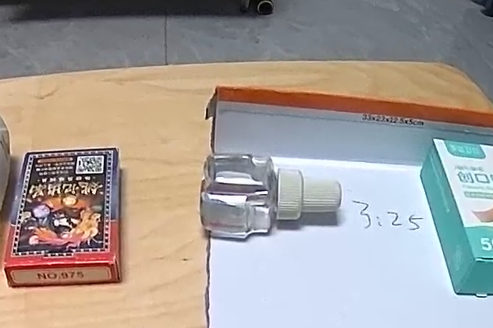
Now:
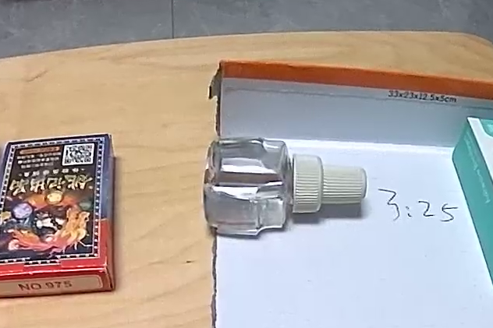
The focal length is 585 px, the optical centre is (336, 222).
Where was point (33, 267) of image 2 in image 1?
[51, 259]
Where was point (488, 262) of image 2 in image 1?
[448, 264]
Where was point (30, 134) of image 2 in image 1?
[45, 145]
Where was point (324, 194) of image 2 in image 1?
[304, 203]
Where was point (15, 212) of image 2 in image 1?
[34, 212]
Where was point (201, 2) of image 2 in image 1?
[194, 29]
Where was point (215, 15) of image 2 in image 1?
[207, 41]
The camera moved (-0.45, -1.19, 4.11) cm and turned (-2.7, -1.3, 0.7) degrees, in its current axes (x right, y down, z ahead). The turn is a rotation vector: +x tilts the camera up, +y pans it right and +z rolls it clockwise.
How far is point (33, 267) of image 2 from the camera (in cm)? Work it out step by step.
In image 1: (51, 259)
Lens distortion: too large to triangulate
Depth ≈ 22.0 cm
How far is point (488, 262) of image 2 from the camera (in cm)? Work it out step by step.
In image 1: (448, 264)
Lens distortion: small
With the camera's turn undone = (448, 264) rotated by (2.7, 1.3, -0.7) degrees = (462, 235)
Disparity in y = 235 - 262 = -27 px
Pixels from centre = 235 - 222 = 13 px
Depth = (focal length × move down - pixels from centre × move ahead) / disparity = (585 × (-1.19) - 13 × 4.11) / (-27) = (-696.15 - 53.43) / (-27) = -749.58 / (-27) = 27.8 cm
